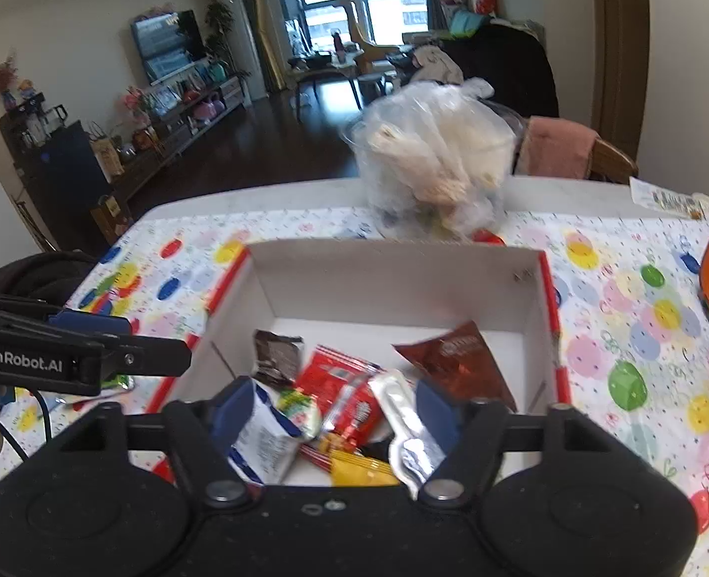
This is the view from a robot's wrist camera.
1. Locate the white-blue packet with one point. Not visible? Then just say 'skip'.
(265, 436)
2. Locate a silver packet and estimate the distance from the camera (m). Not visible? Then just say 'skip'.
(404, 426), 0.252m
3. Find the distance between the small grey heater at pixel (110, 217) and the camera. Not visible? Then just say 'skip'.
skip
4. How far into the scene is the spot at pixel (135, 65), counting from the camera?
about 2.550m
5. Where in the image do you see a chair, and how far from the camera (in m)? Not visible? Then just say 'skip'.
(569, 151), 0.650m
